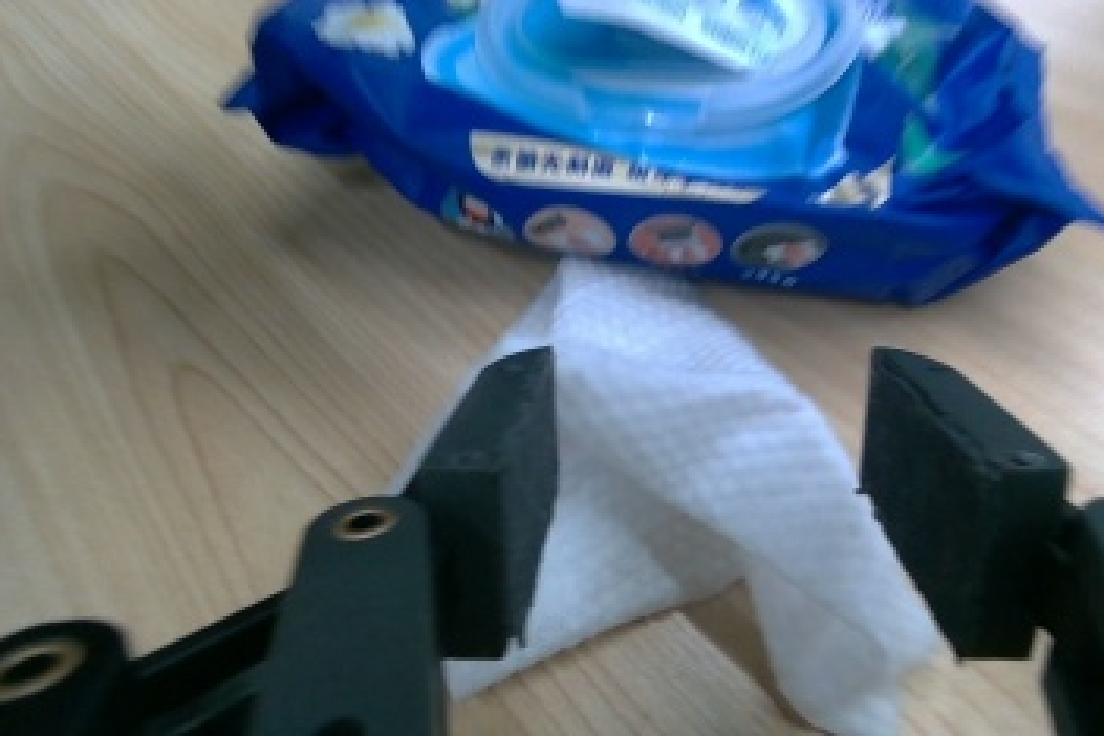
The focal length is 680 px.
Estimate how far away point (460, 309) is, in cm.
17.1
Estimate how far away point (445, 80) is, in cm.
16.7
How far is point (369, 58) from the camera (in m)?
0.155
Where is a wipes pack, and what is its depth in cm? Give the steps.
Pixel: (775, 133)
Edges: (281, 143), (1045, 143)
Size in pixels = 1045 - 281 = 764 px
Real size ≈ 19.3 cm
Depth = focal length * real size / size in pixels = 680 * 19.3 / 764 = 17.2 cm
